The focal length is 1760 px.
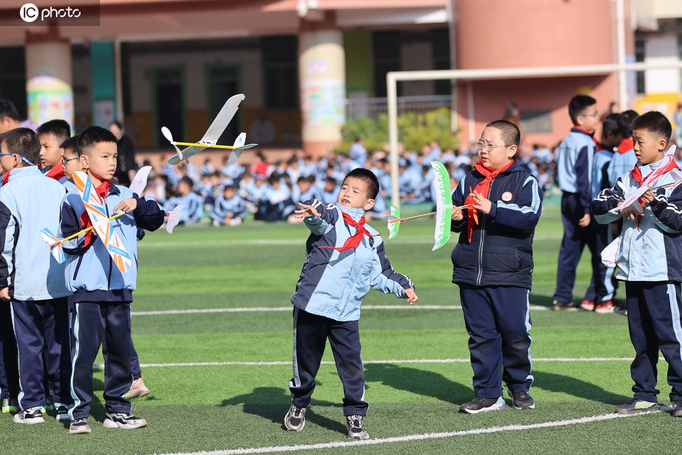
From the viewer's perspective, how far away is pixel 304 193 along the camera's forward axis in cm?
3759

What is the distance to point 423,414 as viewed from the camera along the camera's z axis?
33.2 ft

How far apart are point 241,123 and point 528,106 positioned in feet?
69.0

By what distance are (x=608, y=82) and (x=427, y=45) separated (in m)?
15.1

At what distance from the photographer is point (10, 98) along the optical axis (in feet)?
226

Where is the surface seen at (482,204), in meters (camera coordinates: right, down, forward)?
(0.77, -0.12, 9.58)

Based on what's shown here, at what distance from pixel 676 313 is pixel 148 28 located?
153ft

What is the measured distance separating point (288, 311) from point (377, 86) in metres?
47.5

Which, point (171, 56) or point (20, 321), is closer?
point (20, 321)

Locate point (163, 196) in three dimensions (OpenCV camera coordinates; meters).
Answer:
(-4.46, -0.77, 44.19)

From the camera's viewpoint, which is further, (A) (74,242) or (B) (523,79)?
(B) (523,79)

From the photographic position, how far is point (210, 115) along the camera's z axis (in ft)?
231

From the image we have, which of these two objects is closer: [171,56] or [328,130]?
[328,130]

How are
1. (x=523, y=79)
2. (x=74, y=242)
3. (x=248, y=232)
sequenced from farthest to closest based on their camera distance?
(x=523, y=79) > (x=248, y=232) > (x=74, y=242)

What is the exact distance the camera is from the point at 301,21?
52187mm

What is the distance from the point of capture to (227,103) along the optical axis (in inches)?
372

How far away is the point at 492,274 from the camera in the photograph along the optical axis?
10.0 m

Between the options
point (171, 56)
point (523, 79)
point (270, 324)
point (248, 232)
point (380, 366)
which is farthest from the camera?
point (171, 56)

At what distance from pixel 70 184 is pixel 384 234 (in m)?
19.2

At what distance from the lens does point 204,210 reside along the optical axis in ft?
137

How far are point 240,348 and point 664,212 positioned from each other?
5270mm

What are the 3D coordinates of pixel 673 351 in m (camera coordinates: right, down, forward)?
(1.82, 0.68, 9.64)

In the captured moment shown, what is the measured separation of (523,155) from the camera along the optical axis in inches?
1788
